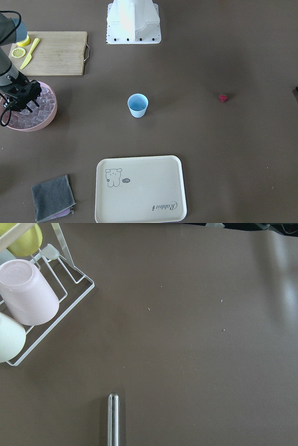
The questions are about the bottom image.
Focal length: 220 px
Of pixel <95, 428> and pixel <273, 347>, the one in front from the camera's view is pixel <95, 428>.
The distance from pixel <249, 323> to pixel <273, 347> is 8.1 cm.
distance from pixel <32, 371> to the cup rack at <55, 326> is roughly 9.7 cm
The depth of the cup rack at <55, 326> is 44.0 cm.
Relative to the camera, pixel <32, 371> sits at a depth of 41.4 cm.
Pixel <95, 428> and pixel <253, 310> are 43.8 cm apart.
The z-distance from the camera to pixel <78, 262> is 48.0 cm.
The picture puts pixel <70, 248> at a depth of 48.4 cm.
